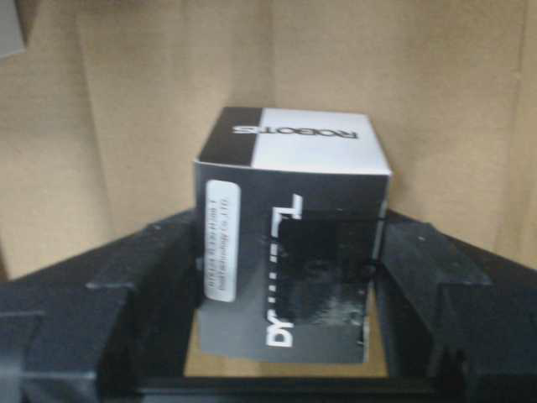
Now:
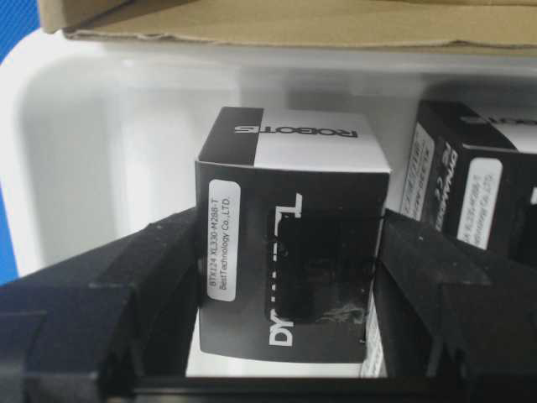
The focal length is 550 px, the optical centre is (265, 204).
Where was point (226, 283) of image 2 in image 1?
moved
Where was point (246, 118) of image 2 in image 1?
moved
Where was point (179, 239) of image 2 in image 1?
on the gripper
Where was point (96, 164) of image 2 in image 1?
out of view
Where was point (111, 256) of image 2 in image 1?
on the gripper
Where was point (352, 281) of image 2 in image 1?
moved
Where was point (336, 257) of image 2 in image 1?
moved
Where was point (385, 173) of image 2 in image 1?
moved
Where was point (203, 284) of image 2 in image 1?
moved
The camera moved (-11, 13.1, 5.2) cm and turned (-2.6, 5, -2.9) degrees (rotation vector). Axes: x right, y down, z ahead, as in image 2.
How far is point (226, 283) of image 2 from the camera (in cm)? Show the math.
Same point in image 1: it moved, so can't triangulate
Depth by eye ≈ 14.2 cm
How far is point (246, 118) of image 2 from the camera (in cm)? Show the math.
Same point in image 1: it moved, so can't triangulate
Depth by eye ≈ 16.4 cm
